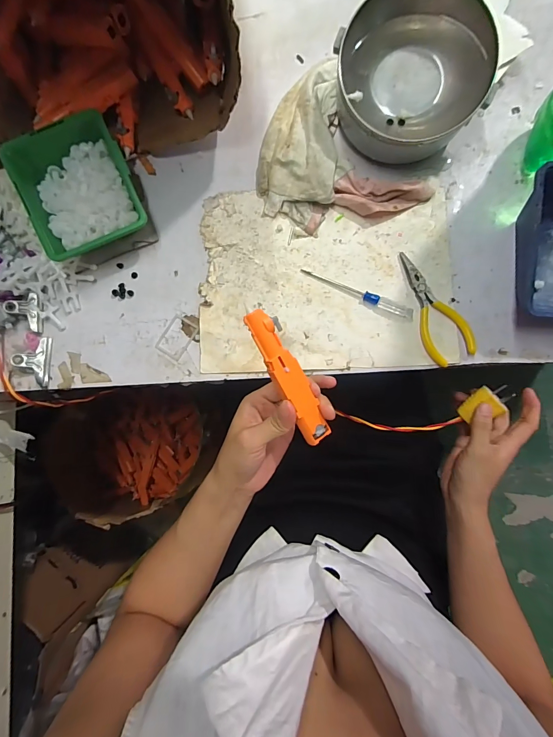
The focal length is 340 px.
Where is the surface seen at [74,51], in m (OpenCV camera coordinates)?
(-0.220, -0.345, 0.374)

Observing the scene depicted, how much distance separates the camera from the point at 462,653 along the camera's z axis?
9.11 inches

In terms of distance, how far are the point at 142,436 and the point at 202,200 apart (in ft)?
2.082

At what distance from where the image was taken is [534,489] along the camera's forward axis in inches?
37.48

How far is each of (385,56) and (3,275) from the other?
0.462 meters

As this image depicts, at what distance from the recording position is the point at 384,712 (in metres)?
0.214

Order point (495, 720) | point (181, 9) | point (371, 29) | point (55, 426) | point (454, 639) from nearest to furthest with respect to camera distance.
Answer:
point (495, 720), point (454, 639), point (371, 29), point (181, 9), point (55, 426)

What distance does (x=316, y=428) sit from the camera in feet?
0.947

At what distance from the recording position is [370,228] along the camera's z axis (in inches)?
15.05

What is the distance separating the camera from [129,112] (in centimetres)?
38.7

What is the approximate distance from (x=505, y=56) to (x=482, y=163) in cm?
10.9

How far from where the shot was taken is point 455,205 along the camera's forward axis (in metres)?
0.378

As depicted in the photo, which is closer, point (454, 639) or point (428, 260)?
point (454, 639)

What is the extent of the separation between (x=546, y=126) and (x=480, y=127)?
0.214 feet

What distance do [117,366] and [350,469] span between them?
32.4 cm

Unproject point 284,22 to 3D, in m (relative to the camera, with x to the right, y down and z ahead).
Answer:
(0.010, -0.410, 0.407)

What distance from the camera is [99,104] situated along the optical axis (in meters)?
0.369

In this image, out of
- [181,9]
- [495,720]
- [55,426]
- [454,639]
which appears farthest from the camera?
[55,426]

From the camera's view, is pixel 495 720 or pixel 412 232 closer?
pixel 495 720

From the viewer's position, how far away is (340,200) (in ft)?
1.235

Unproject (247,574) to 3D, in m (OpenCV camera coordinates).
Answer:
(-0.024, 0.175, 0.290)

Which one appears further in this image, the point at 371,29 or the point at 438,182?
the point at 438,182

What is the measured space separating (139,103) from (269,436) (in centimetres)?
40.7
